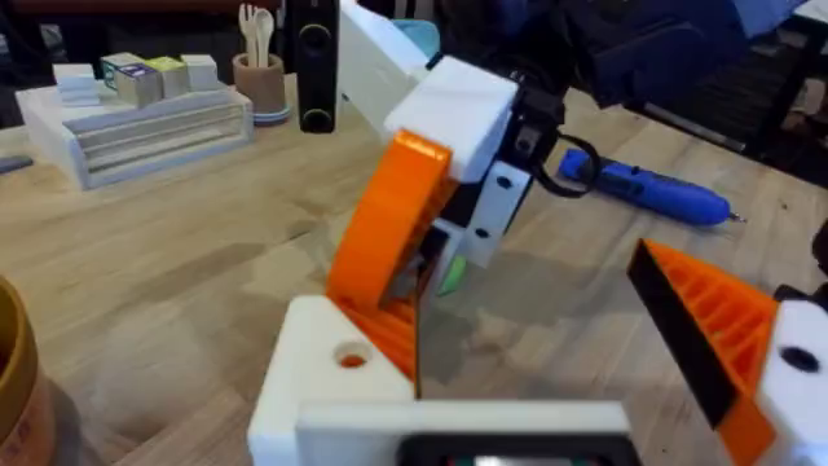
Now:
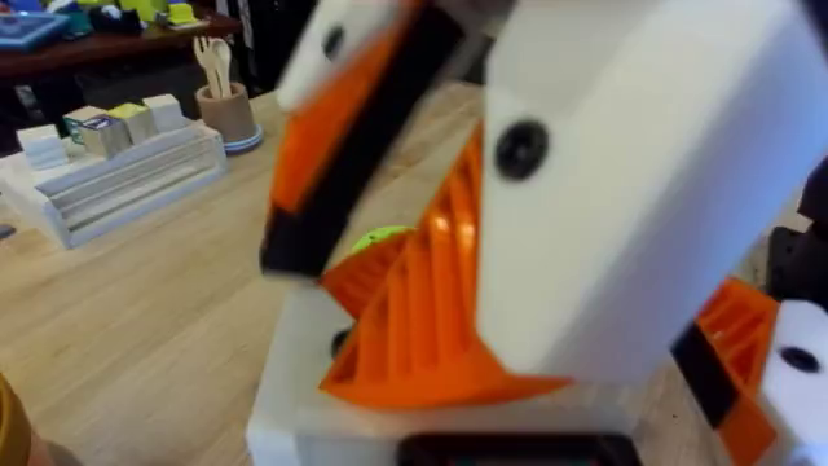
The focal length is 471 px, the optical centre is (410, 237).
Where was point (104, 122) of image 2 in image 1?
[140, 70]
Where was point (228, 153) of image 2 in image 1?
[255, 123]
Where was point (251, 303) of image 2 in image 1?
[261, 273]
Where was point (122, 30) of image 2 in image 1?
out of view
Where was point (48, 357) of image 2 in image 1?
[52, 293]
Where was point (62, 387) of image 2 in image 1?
[63, 324]
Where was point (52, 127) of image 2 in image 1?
[89, 67]
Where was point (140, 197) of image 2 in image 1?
[163, 151]
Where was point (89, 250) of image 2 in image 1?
[106, 194]
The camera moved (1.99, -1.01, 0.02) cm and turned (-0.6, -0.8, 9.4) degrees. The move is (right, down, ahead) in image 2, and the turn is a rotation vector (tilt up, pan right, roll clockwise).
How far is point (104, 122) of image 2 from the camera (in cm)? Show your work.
Same point in image 1: (140, 70)
Lens distortion: small
Without the rotation = (140, 70) rotated by (0.6, 0.8, -9.4) degrees = (124, 112)
Shift in x = 124 − 104 = 20 px
Pixels from centre = 124 − 410 = -286 px
Depth = (focal length × move right − pixels from centre × move ahead) / shift = (471 × 1.99 − (-286) × 0.02) / 20 = (937.29 − (-5.72)) / 20 = 943.01 / 20 = 47.2 cm
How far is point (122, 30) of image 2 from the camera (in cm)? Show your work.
Same point in image 1: out of view, so can't triangulate
Depth by eye ≈ 130.7 cm
